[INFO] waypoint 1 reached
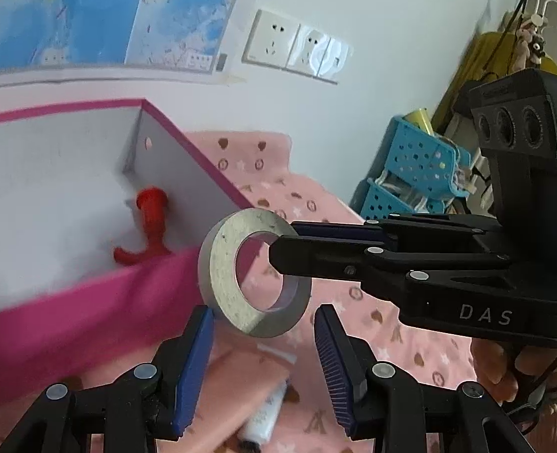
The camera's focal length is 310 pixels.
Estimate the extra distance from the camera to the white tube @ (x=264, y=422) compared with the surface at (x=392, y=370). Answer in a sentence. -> The white tube @ (x=264, y=422) sits deeper in the scene than the surface at (x=392, y=370), by 10.9 cm.
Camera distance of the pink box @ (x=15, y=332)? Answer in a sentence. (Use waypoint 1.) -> Measured from the camera, the pink box @ (x=15, y=332) is 10.6 cm away.
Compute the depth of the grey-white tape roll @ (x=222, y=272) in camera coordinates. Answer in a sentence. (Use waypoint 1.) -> Judging by eye, the grey-white tape roll @ (x=222, y=272) is 12.9 cm from the camera.
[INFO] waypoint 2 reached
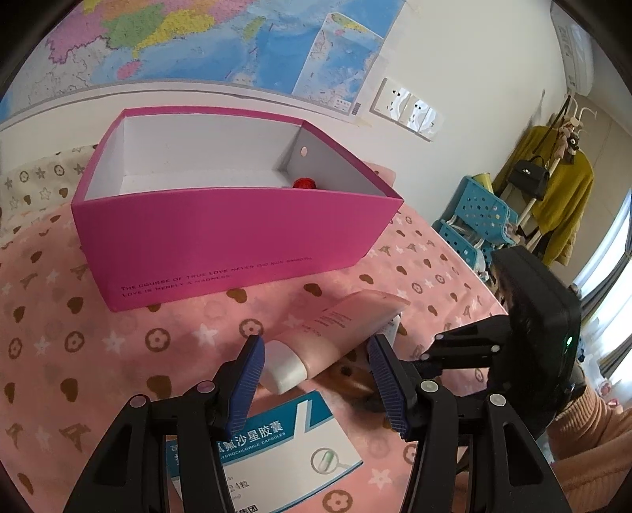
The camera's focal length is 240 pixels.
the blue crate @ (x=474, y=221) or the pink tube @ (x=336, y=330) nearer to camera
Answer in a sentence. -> Checking the blue crate @ (x=474, y=221) against the pink tube @ (x=336, y=330), the one with less depth is the pink tube.
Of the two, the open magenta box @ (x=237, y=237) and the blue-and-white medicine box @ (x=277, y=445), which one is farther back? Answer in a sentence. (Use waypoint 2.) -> As for the open magenta box @ (x=237, y=237) and the blue-and-white medicine box @ (x=277, y=445), the farther away is the open magenta box.
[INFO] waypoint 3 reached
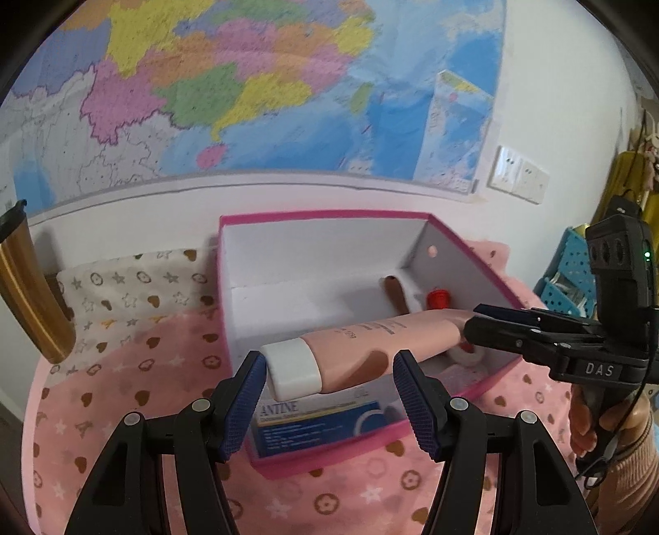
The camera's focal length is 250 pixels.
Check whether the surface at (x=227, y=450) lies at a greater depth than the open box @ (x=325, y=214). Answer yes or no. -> no
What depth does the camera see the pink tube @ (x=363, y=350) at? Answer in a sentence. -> From where the picture was taken, the pink tube @ (x=363, y=350) is about 12.6 cm away.
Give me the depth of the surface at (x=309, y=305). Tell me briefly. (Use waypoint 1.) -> The surface at (x=309, y=305) is at a depth of 32.1 cm.
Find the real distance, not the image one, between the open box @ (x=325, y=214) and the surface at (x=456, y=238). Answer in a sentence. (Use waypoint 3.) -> A string stretched from the open box @ (x=325, y=214) to the surface at (x=456, y=238) would measure 17.8 cm.
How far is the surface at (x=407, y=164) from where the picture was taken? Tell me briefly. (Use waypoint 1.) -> The surface at (x=407, y=164) sits 83.8 cm from the camera.
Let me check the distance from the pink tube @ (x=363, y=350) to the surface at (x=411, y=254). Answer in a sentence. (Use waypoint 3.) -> Taking depth into account, the pink tube @ (x=363, y=350) and the surface at (x=411, y=254) are 30.3 cm apart.
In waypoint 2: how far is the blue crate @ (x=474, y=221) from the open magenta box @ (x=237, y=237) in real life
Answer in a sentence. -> Between the open magenta box @ (x=237, y=237) and the blue crate @ (x=474, y=221), the distance is 91.2 cm.
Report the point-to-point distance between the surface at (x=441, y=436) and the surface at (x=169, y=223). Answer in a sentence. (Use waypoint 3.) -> The distance of the surface at (x=441, y=436) from the surface at (x=169, y=223) is about 33.9 cm.
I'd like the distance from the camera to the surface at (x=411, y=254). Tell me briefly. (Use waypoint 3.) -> The surface at (x=411, y=254) sits 39.3 cm from the camera.
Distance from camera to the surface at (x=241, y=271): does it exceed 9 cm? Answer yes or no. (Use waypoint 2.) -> yes
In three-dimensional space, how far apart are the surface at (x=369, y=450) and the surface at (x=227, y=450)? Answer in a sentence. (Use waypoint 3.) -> The surface at (x=369, y=450) and the surface at (x=227, y=450) are 16.4 cm apart.
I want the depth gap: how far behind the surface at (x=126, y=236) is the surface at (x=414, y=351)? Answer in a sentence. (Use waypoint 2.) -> The surface at (x=414, y=351) is farther from the camera than the surface at (x=126, y=236) by 12.7 cm.
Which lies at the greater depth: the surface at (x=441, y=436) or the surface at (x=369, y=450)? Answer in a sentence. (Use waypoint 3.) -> As for the surface at (x=441, y=436) and the surface at (x=369, y=450), the farther away is the surface at (x=369, y=450).
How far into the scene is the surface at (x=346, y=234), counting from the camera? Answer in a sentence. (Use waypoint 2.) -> The photo places the surface at (x=346, y=234) at a depth of 23.8 cm.
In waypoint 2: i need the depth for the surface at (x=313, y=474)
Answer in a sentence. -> The photo places the surface at (x=313, y=474) at a depth of 11.3 cm.
